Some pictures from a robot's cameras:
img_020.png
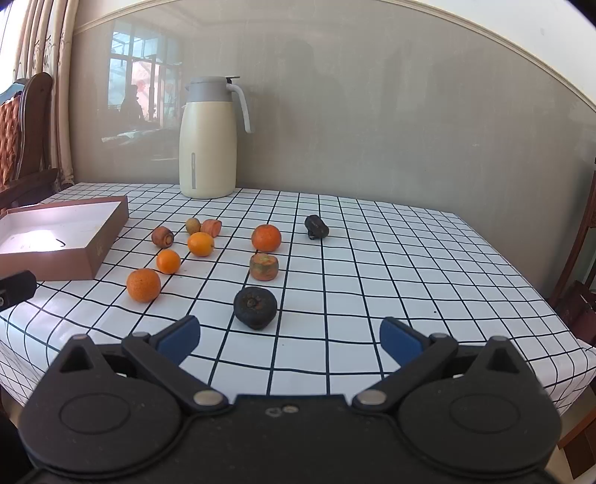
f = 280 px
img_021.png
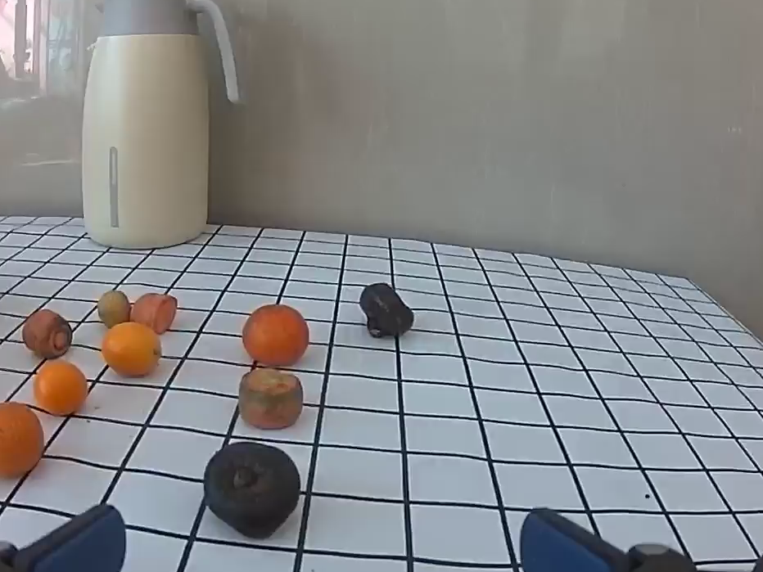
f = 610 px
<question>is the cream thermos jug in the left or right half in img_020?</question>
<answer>left</answer>
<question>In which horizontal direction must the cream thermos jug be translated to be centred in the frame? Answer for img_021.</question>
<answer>right</answer>
